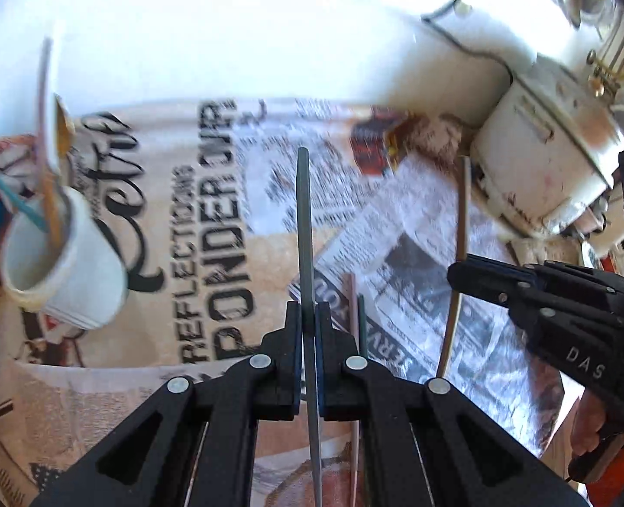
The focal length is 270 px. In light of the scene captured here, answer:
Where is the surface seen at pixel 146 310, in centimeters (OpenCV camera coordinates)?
(-14.2, 5.1, 19.3)

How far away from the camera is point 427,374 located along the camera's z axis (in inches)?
8.78

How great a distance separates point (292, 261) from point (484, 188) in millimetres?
354

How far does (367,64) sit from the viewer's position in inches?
10.87

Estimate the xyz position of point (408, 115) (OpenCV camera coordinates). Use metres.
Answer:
(0.149, -0.208, 0.347)

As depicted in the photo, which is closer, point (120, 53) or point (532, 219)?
point (120, 53)

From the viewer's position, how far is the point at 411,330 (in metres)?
0.240

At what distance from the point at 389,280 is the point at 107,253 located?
0.858 feet

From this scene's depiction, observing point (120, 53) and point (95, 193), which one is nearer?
point (120, 53)

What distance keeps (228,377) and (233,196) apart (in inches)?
8.84

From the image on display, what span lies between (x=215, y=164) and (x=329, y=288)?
19.0 cm

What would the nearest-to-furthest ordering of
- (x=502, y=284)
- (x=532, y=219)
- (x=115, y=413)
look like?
(x=502, y=284) → (x=115, y=413) → (x=532, y=219)

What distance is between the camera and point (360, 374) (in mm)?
74

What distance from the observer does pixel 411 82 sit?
1.020 feet

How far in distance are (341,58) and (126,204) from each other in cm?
30.3

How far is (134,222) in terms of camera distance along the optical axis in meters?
0.225

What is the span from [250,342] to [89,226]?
15.4cm

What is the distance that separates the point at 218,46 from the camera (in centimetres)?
20.8

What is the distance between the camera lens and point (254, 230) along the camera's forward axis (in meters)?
0.255

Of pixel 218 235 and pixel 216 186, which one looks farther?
pixel 216 186

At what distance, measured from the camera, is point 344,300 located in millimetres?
241

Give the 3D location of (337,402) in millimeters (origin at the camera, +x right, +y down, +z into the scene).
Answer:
(8, 43, 68)

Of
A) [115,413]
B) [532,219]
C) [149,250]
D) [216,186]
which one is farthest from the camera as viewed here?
[532,219]
